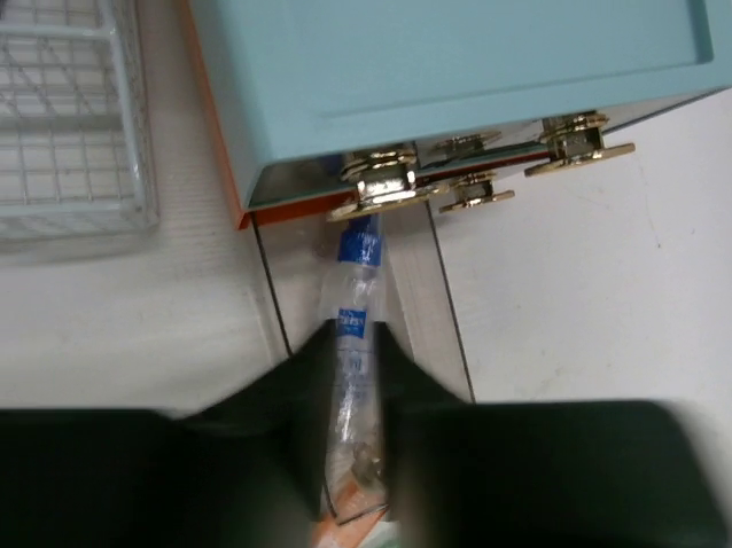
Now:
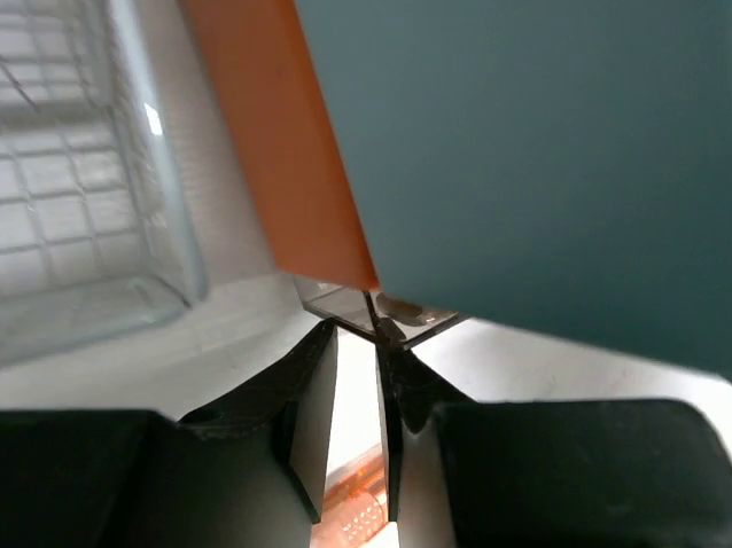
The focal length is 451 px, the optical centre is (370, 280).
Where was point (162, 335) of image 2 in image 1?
[154, 266]
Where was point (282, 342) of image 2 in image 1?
[237, 285]
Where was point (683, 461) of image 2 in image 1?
on the gripper
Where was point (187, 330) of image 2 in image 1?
[171, 265]
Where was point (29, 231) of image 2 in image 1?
[84, 189]
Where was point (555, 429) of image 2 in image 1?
on the gripper
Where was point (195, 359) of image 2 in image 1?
[174, 286]
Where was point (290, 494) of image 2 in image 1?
on the gripper
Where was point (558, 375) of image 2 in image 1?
[483, 359]
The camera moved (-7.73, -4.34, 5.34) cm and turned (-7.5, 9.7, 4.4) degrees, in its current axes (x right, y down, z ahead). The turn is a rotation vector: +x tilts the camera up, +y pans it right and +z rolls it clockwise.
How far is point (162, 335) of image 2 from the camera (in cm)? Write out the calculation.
Same point in image 1: (154, 266)
Lens distortion: small
Corrected for the turn = (154, 266) rotated by (7.5, -9.7, -4.4) degrees = (45, 223)
Disparity in x = 45 - 162 = -117 px
Pixels from centre = 45 - 370 = -325 px
Depth = (focal length * move right - pixels from centre * move ahead) / disparity = (451 * (-7.73) - (-325) * 5.34) / (-117) = (-3486.23 - (-1735.5)) / (-117) = -1750.73 / (-117) = 15.0 cm
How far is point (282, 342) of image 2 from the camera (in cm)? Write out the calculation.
Same point in image 1: (237, 285)
Lens distortion: small
Corrected for the turn = (237, 285) rotated by (7.5, -9.7, -4.4) degrees = (146, 238)
Disparity in x = 146 - 282 = -136 px
Pixels from centre = 146 - 370 = -224 px
Depth = (focal length * move right - pixels from centre * move ahead) / disparity = (451 * (-7.73) - (-224) * 5.34) / (-136) = (-3486.23 - (-1196.16)) / (-136) = -2290.07 / (-136) = 16.8 cm
